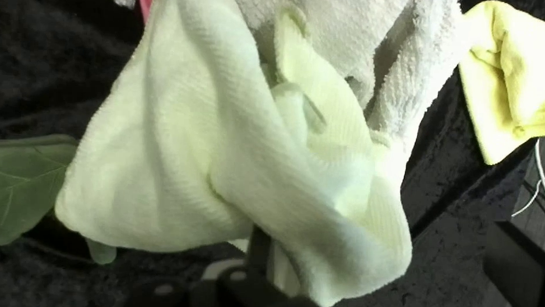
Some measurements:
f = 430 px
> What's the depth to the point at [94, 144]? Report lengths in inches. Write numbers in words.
Six inches.
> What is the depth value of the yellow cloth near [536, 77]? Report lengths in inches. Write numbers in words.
Sixteen inches.
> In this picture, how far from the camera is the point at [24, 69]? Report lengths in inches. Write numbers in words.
Twelve inches.
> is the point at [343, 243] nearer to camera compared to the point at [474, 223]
Yep.
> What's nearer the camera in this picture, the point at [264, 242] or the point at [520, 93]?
The point at [264, 242].
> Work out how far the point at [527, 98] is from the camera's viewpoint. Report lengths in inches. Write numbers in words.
Seventeen inches.
